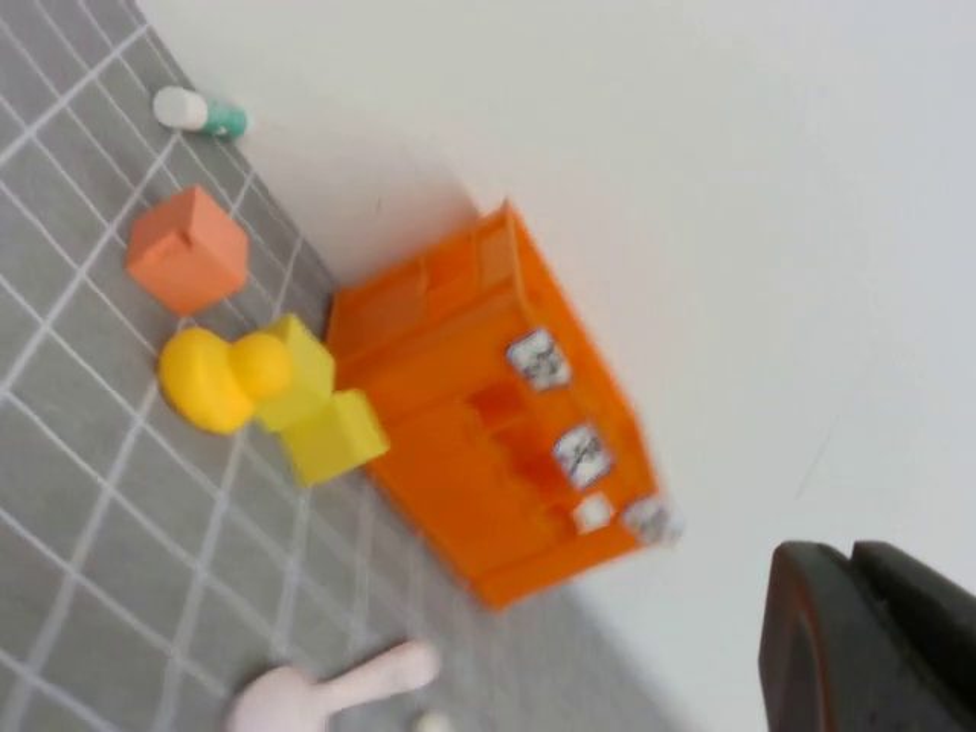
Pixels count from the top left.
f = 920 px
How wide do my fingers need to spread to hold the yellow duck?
52 millimetres.
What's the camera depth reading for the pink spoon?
355 millimetres.
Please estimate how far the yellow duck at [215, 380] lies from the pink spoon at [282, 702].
133 millimetres.
